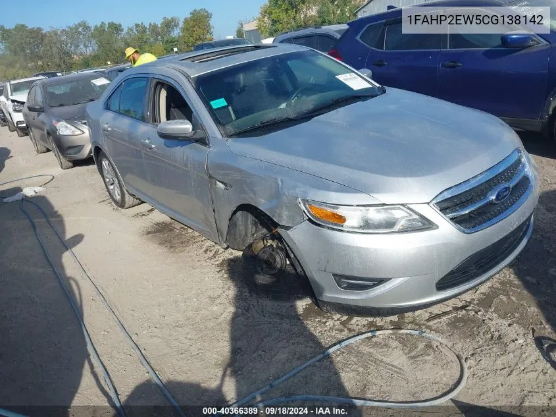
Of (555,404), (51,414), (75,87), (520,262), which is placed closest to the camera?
(555,404)

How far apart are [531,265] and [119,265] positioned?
3483mm

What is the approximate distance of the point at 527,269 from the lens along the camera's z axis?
3303 mm

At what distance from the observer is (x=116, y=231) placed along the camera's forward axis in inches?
207

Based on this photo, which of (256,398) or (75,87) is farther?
(75,87)

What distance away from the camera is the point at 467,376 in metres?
2.50

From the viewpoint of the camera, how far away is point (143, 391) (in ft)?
9.11

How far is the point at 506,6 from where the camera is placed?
536 centimetres

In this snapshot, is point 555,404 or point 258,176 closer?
point 555,404

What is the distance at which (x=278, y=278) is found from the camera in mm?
3201

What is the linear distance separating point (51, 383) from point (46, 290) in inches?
52.8

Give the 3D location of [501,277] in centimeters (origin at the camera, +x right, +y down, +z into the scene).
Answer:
(157, 49, 329)

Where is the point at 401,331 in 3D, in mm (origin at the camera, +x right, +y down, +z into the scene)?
(763, 759, 2902)

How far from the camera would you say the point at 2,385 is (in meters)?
2.99

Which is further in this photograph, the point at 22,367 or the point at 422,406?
the point at 22,367

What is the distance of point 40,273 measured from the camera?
4.44 meters

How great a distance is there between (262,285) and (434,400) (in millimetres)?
1381

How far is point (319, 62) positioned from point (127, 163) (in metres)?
2.19

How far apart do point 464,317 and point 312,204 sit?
1.27 metres

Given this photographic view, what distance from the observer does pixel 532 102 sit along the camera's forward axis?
4.97 metres

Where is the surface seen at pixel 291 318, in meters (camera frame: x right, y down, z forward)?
(0.09, 0.75, 3.19)

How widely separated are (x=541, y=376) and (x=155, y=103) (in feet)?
11.7

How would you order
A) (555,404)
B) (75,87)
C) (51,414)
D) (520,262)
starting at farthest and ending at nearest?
(75,87) → (520,262) → (51,414) → (555,404)
